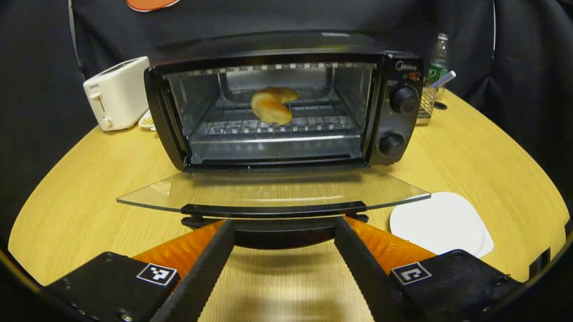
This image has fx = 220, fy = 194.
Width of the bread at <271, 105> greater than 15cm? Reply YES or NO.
NO
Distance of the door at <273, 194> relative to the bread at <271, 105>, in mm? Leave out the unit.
144
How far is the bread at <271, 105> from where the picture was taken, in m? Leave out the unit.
0.322
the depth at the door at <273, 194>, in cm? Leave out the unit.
28.8
